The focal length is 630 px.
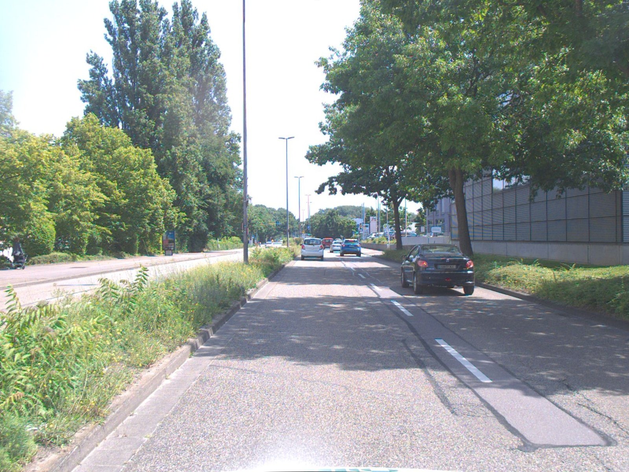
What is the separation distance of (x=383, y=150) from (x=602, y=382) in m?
18.5

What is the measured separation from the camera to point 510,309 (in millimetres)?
14899

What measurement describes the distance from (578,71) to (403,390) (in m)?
7.18

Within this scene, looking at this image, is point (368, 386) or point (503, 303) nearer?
point (368, 386)

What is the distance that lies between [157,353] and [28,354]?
7.70 feet

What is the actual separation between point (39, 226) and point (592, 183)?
26.2 meters

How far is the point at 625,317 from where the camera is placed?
37.8 ft

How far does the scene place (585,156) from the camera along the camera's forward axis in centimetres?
2751

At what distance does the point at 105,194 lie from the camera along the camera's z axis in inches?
1880

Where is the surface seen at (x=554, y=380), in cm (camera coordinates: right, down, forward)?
(281, 161, 744)

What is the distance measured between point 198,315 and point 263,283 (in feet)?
36.8

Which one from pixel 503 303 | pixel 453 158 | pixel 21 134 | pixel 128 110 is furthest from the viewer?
pixel 128 110

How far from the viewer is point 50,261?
37709mm

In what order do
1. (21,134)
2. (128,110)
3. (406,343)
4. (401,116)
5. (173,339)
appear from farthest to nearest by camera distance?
(128,110), (21,134), (401,116), (406,343), (173,339)

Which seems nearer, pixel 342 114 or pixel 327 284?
pixel 327 284

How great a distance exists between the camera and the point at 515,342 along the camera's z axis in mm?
10136

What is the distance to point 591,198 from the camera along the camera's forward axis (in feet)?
101

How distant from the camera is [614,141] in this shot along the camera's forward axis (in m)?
23.3

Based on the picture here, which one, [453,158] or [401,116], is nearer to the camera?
[401,116]

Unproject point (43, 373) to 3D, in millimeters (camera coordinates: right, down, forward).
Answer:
(-2150, 1040, 5032)

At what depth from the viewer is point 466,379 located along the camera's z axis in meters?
7.41

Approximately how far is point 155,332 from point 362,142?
19.1 metres

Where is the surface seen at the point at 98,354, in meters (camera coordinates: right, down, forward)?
(-1.90, 0.99, 5.58)
